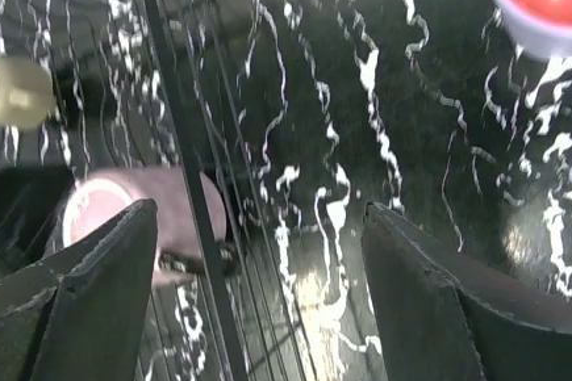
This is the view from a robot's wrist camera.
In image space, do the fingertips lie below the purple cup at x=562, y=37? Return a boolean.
True
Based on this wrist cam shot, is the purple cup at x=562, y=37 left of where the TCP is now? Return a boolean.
False
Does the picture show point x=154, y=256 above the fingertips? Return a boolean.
False
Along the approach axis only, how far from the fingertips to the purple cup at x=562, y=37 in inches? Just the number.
3.8
